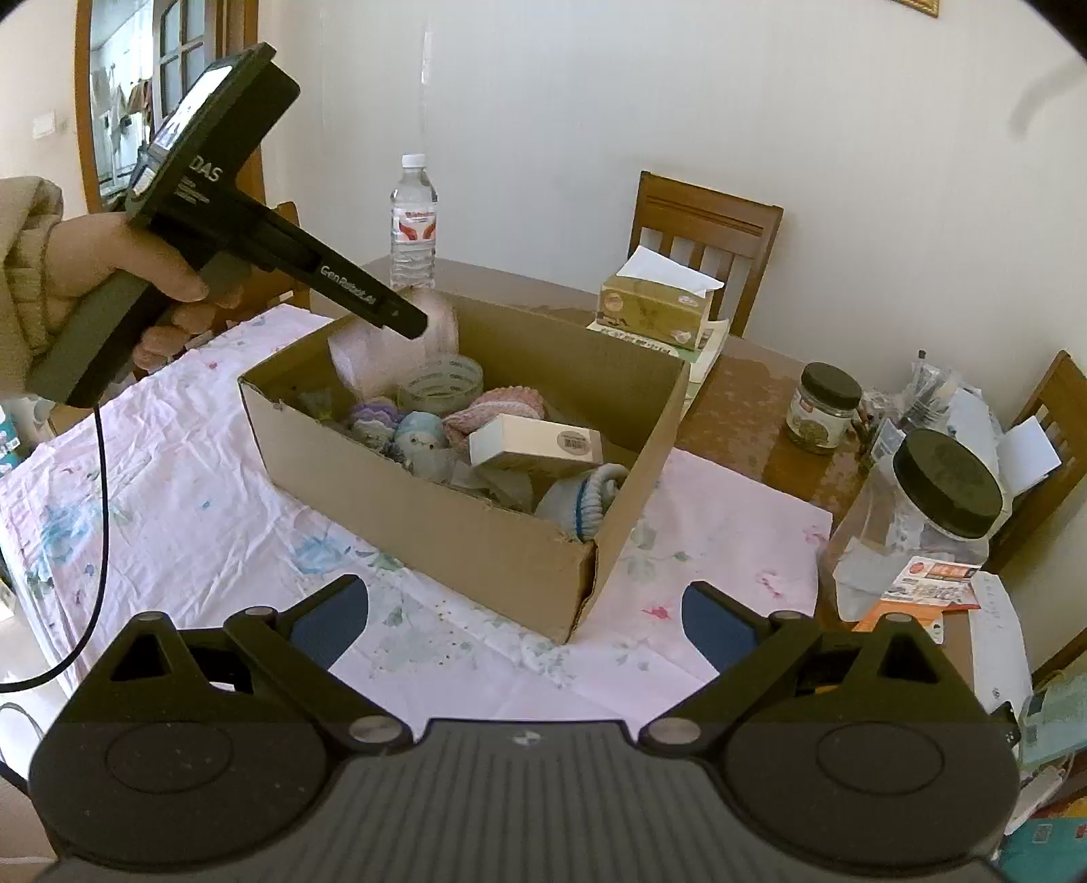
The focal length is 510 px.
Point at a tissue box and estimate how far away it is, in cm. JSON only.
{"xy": [511, 443], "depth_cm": 29.7}
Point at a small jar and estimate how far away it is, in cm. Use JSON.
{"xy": [828, 397], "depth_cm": 44.6}
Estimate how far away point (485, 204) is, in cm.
144.3
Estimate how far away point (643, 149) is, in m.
1.128
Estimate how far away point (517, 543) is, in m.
0.264
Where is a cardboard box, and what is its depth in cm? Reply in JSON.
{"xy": [511, 562], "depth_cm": 27.7}
